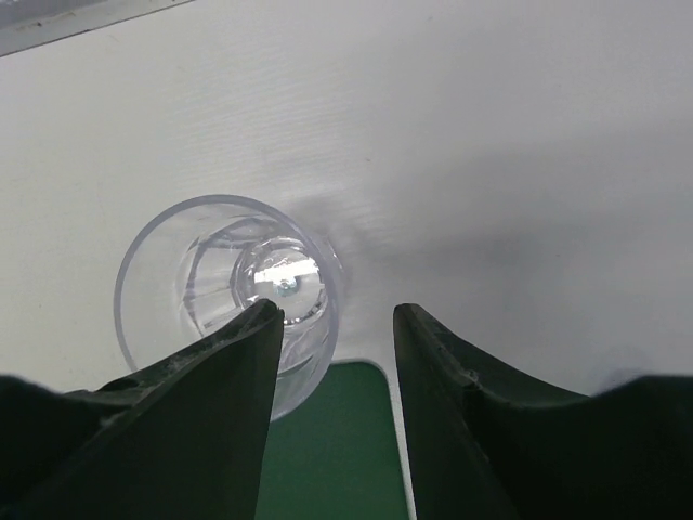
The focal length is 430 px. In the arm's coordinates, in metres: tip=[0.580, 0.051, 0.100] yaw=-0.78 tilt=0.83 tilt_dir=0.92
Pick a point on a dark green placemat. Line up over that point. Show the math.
Dark green placemat: at (330, 466)
Spot straight below the gripper: (359, 284)
Error right in the image ≈ -0.015 m
Error up in the image ≈ -0.104 m
Image right, in the arm's axes = (cos(yaw), sin(yaw)) = (cos(-0.78), sin(-0.78)) = (0.711, -0.703)
Image up, in the arm's axes = (-sin(yaw), cos(yaw)) = (0.703, 0.711)
Move = error right × image right + error up × image up = -0.015 × (0.711, -0.703) + (-0.104) × (0.703, 0.711) = (-0.084, -0.063) m
Target = tip + move = (0.580, 0.051) + (-0.084, -0.063) = (0.496, -0.012) m
Length of the move = √((-0.084)² + (-0.063)²) = 0.105 m
Already lined up (within 0.02 m)? 0.105 ≥ 0.02, so no
